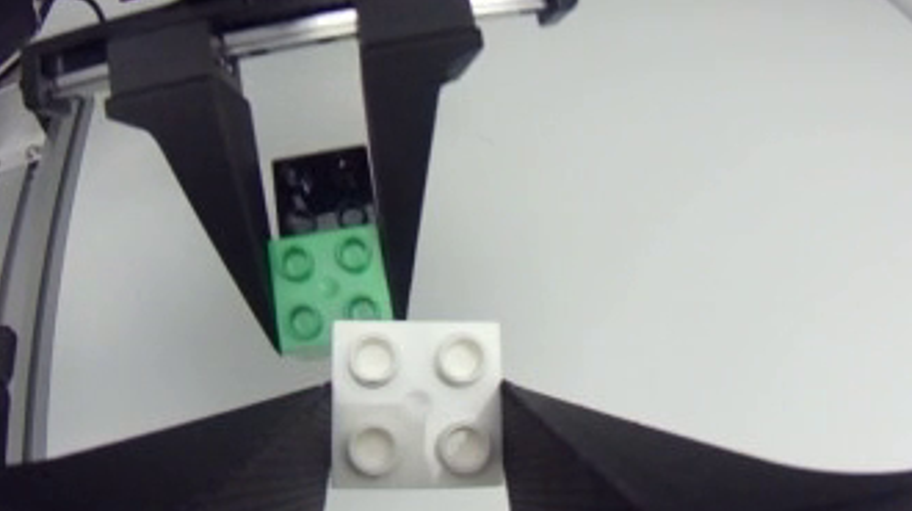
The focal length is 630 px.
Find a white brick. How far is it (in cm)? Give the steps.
Position in the image: (418, 399)
Edge pixels: (417, 321), (417, 487)
Span in the image = 487 - 321 = 166 px
Real span ≈ 3.1 cm
Distance = focal length · real span / span in the image = 630 · 3.1 / 166 = 11.8 cm
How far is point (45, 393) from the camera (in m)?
0.32
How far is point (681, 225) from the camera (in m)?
0.38
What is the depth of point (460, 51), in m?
0.15
